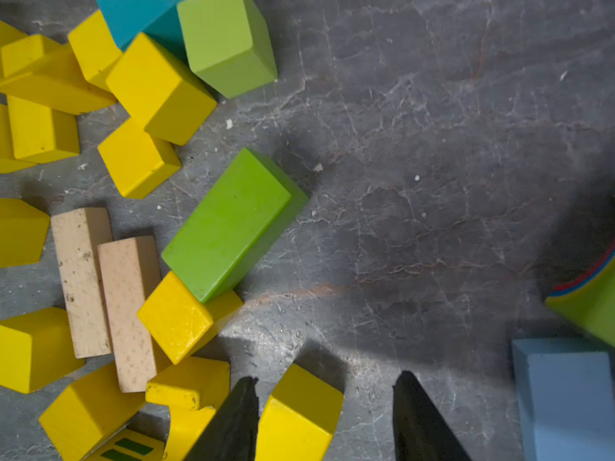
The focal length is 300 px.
(1) If the yellow cube at (300, 416) and the blue block at (571, 446) swapped places, would the yellow cube at (300, 416) end up farther left in the picture?
A: yes B: no
Solution: B
(2) Horizontally speaking, is the yellow cube at (300, 416) between the blue block at (571, 446) and the left edge of the image?
A: no B: yes
Solution: B
